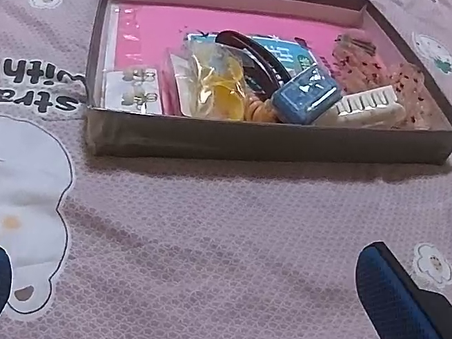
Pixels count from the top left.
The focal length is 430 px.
Does the width of the small blue box seen at (310,93) exceed 7 cm? -> no
Need depth of the shallow mauve cardboard tray from the camera. Report lengths in centimetres. Use a full sentence. -> The distance from the camera to the shallow mauve cardboard tray is 26.8 cm.
Now find how far the small blue box seen at (310,93) is from the shallow mauve cardboard tray seen at (114,133). Report lengths in centimetres. Use a full sentence. -> In the real scene, the shallow mauve cardboard tray seen at (114,133) and the small blue box seen at (310,93) are separated by 13.4 cm, point to point.
